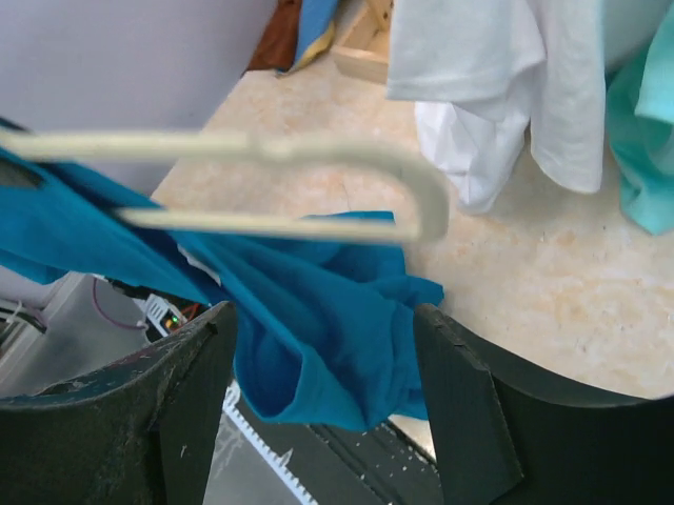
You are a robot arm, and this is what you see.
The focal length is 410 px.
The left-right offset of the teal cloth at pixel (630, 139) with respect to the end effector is 12.2 in right.
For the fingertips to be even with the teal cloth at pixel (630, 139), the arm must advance 11.2 in.
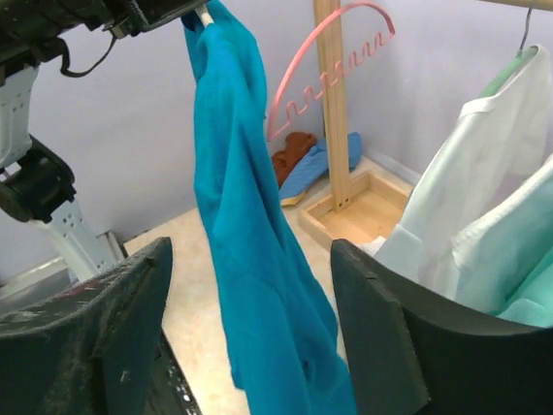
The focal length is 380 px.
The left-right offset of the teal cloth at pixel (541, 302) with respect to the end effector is 9.1 in right.
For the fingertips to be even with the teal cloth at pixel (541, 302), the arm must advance 1.8 in.
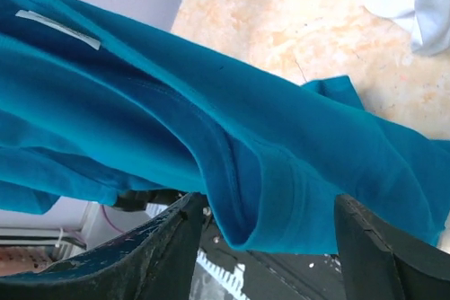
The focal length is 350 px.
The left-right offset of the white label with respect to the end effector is 3.3 in left.
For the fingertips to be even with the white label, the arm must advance 1.4 in.
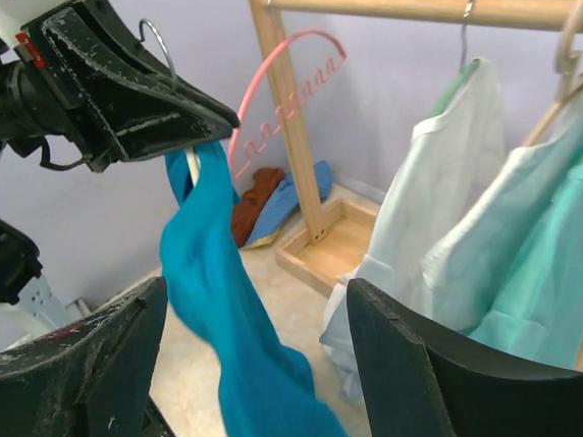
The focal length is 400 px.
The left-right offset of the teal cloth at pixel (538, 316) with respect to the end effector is 9.0 in right.
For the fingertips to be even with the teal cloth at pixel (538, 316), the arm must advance 2.8 in.
